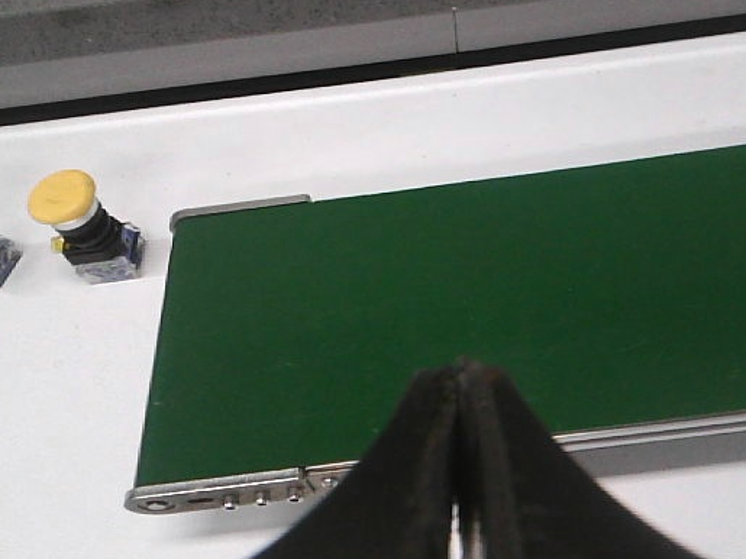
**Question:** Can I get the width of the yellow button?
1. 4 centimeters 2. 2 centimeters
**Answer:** 1

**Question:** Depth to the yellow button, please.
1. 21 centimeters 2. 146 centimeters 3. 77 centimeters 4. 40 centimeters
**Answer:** 4

